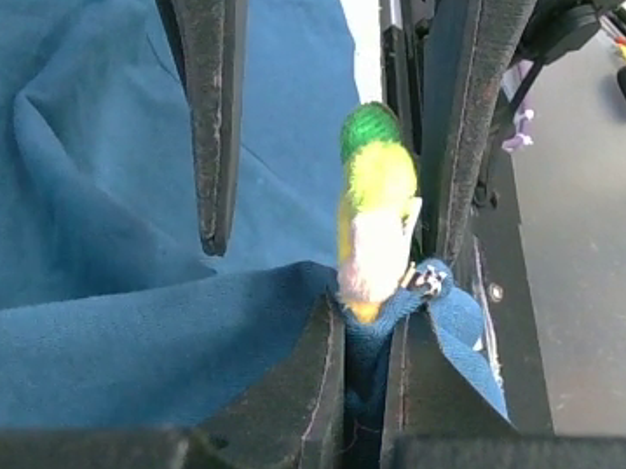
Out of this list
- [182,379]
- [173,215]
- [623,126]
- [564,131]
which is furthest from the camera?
[623,126]

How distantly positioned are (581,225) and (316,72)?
308 mm

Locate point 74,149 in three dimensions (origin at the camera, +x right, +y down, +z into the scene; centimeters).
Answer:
(-8.9, -3.2, 27.1)

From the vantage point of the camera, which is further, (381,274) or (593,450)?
(381,274)

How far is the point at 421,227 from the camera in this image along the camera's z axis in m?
0.14

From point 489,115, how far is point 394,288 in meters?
0.04

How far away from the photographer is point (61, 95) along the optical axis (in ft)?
0.90

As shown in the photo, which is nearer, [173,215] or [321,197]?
[173,215]

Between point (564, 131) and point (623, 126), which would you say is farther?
point (623, 126)

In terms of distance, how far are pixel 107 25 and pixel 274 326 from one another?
0.608 feet

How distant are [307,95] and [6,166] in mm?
175

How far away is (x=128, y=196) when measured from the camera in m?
0.28

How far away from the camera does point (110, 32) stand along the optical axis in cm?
29.7

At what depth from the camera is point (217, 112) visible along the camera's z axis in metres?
0.13

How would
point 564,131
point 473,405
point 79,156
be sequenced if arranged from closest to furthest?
point 473,405 → point 79,156 → point 564,131

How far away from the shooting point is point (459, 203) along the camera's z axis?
0.444 feet

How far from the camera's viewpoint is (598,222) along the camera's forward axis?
23.99 inches

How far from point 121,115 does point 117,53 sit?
0.03 meters

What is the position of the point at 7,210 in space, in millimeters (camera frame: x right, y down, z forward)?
(-103, -8, 247)

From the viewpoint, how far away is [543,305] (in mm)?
478

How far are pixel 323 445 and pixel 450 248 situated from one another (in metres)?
0.07

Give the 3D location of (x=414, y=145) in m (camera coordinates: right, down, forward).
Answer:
(0.067, -0.059, 0.448)

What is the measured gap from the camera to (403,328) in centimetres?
12.0
